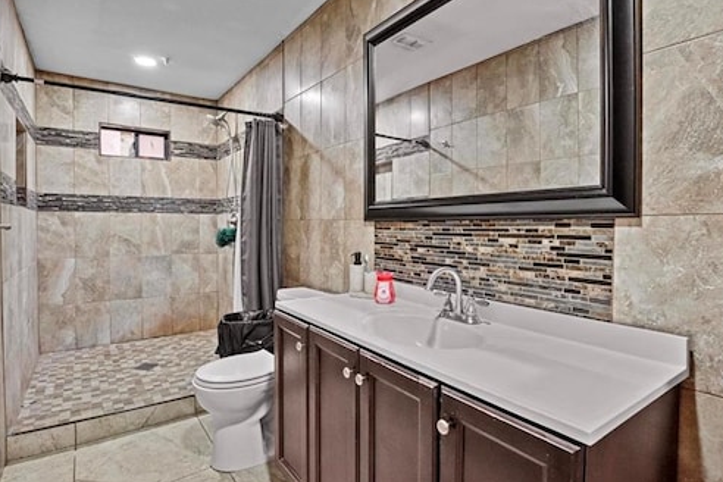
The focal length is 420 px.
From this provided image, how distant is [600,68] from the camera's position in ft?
3.82

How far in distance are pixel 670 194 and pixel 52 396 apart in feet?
11.2

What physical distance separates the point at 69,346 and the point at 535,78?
4157 millimetres

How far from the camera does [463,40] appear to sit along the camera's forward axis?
5.29 ft

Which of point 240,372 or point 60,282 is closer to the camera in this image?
point 240,372

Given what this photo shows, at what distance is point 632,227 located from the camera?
1.12m

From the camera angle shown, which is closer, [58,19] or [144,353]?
[58,19]

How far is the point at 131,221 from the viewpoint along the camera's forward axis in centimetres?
400

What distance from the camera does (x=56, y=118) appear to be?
11.9 feet

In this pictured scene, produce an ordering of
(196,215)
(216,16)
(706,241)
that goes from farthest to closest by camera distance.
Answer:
1. (196,215)
2. (216,16)
3. (706,241)

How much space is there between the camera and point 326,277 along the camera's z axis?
8.25 feet

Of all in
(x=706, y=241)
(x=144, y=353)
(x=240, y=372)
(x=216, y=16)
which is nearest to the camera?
(x=706, y=241)

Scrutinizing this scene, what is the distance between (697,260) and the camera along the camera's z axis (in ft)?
3.30

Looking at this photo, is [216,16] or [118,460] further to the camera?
[216,16]

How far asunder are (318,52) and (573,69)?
1736 mm

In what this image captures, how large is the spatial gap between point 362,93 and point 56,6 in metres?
2.00

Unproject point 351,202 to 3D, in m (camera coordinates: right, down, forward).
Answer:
(-0.05, -0.22, 2.29)

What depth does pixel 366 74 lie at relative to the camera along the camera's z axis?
2091 mm

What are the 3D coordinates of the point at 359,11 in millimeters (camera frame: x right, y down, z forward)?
(-11, -1225, 2187)

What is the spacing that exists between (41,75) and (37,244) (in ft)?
4.73

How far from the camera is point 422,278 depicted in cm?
183

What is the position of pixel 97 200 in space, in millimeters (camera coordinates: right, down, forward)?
(-2393, -375, 3847)

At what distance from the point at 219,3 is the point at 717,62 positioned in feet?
8.17
